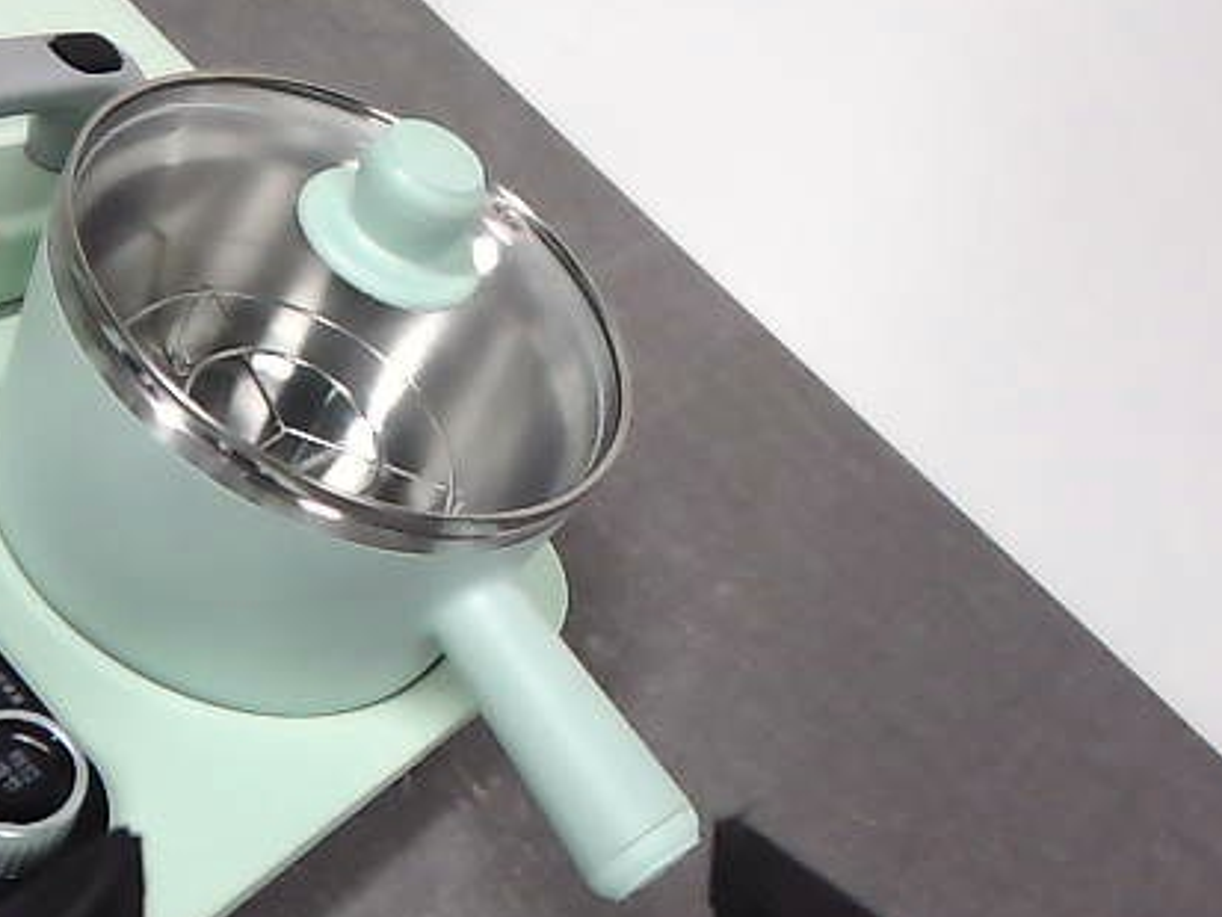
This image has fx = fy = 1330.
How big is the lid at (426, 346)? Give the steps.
Real size ≈ 15.3 cm
Edges: (64, 197), (622, 427)
Size in the image = √((622 − 64)² + (427 − 197)²) = 604 px
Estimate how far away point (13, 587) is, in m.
0.351
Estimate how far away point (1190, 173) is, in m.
0.598
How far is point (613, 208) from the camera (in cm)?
73.6
